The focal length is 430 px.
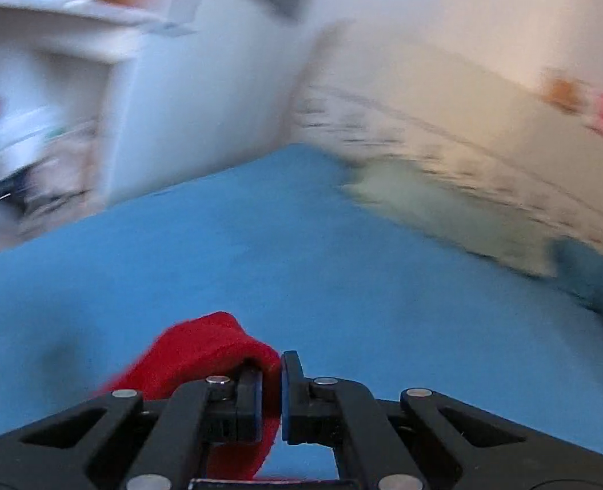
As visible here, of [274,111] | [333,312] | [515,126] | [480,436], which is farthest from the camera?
[274,111]

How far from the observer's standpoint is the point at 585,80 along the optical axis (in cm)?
149.6

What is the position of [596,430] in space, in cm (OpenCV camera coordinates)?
(46.9, 28.2, 51.3)

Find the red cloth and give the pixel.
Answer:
(194, 350)

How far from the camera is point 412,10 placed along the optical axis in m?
1.67

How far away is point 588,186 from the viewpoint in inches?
55.66

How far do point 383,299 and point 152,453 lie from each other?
0.64 meters

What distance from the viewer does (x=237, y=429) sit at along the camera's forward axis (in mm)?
98

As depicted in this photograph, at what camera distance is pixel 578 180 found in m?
1.42

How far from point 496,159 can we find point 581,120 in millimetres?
474

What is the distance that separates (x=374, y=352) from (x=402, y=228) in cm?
64.7

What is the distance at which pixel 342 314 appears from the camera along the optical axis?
1.939 feet

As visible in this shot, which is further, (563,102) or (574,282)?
(563,102)

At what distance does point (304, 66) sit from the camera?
5.543 feet

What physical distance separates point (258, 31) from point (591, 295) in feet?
4.48

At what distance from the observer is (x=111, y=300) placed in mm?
424

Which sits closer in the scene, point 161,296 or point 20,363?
point 20,363

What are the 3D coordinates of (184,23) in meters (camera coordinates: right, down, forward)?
(-0.259, -0.511, 0.870)
